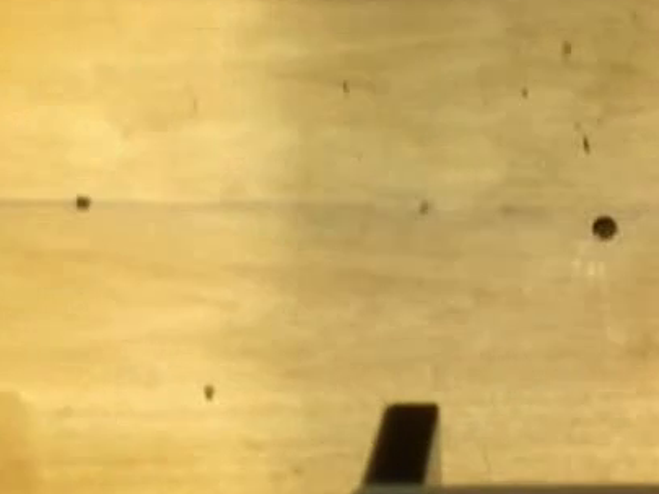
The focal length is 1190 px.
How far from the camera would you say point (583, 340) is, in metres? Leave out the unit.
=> 0.440
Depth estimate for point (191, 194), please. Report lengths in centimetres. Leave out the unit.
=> 43.0
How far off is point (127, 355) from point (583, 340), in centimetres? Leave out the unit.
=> 16.9
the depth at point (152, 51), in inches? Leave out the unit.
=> 16.4
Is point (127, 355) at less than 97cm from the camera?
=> Yes
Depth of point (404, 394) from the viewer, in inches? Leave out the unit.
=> 18.1
